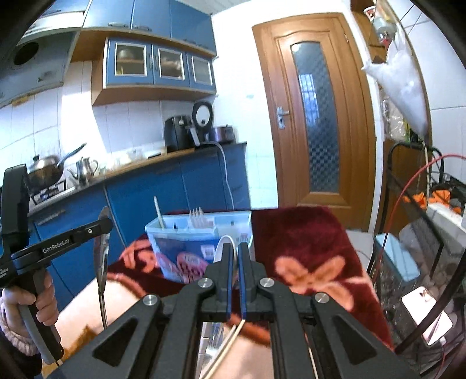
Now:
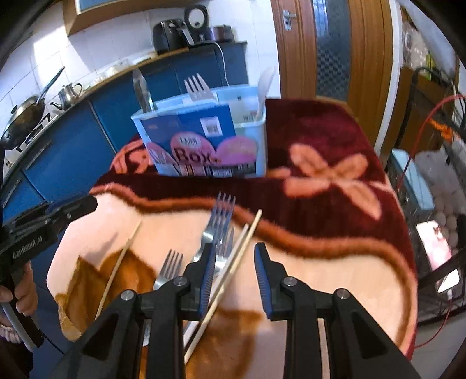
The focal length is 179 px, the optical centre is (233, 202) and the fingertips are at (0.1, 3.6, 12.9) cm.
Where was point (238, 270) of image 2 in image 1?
[226, 357]
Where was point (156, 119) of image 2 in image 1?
[166, 239]
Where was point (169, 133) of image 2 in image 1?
[176, 251]
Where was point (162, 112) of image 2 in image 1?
[171, 234]
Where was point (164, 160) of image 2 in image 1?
[170, 268]
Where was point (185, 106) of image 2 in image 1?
[189, 232]
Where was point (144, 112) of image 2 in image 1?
[156, 226]
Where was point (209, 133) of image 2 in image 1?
[207, 256]
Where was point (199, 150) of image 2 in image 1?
[199, 267]
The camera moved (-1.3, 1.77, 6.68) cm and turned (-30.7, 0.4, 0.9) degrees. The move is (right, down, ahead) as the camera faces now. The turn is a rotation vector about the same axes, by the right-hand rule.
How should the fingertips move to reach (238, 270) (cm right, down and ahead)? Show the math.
Same point in image 1: (226, 357)
Lens distortion: too large to triangulate
Depth by eye ≈ 16.8 cm
Right of the camera ≈ 0.5 cm
Down from the camera ≈ 6.7 cm
From the fingertips = (right, down, depth) - fingertips = (0.5, 6.7, 16.8) - (0.1, 3.6, 12.9) = (0.4, 3.1, 3.9) cm
Between the fingers? no
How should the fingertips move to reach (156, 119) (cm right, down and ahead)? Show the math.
Same point in image 1: (166, 239)
Lens distortion: too large to triangulate
Depth by eye ≈ 18.4 cm
Right of the camera ≈ -9.2 cm
Down from the camera ≈ -9.9 cm
From the fingertips = (right, down, depth) - fingertips = (-9.2, -9.9, 18.4) - (0.1, 3.6, 12.9) = (-9.3, -13.5, 5.5) cm
Between the fingers? no
